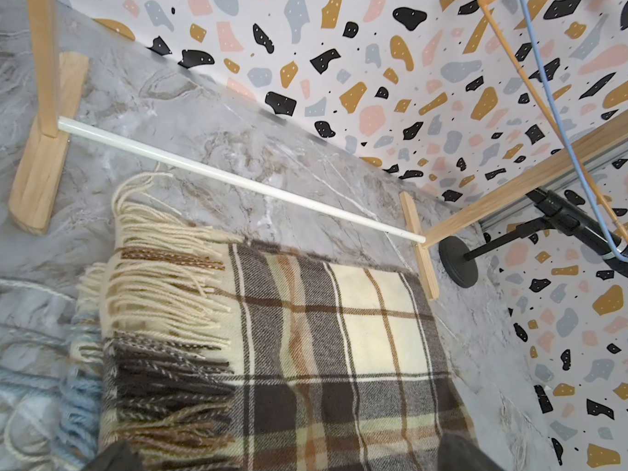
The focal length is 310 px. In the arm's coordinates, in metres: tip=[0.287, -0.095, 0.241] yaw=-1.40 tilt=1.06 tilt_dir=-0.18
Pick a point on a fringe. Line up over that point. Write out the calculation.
Fringe: pixel (161, 306)
Spot straight below the gripper: (162, 455)
Error right in the image ≈ -0.023 m
Error up in the image ≈ 0.103 m
Image right, in the arm's axes = (cos(yaw), sin(yaw)) = (cos(-1.40), sin(-1.40)) = (0.170, -0.985)
Image up, in the arm's axes = (-sin(yaw), cos(yaw)) = (0.985, 0.170)
Move = error right × image right + error up × image up = -0.023 × (0.170, -0.985) + 0.103 × (0.985, 0.170) = (0.098, 0.040) m
Goal = tip + move = (0.287, -0.095) + (0.098, 0.040) = (0.385, -0.055) m
Distance to move = √(0.098² + 0.040²) = 0.106 m
Lined up to begin with (within 0.02 m)? 0.106 ≥ 0.02, so no
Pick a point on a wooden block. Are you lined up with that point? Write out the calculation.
Wooden block: pixel (38, 177)
Spot straight below the gripper: (162, 455)
Error right in the image ≈ -0.143 m
Error up in the image ≈ 0.209 m
Image right, in the arm's axes = (cos(yaw), sin(yaw)) = (cos(-1.40), sin(-1.40)) = (0.170, -0.985)
Image up, in the arm's axes = (-sin(yaw), cos(yaw)) = (0.985, 0.170)
Move = error right × image right + error up × image up = -0.143 × (0.170, -0.985) + 0.209 × (0.985, 0.170) = (0.182, 0.176) m
Goal = tip + move = (0.287, -0.095) + (0.182, 0.176) = (0.469, 0.081) m
Distance to move = √(0.182² + 0.176²) = 0.253 m
Lined up (within 0.02 m)? 0.253 ≥ 0.02, so no
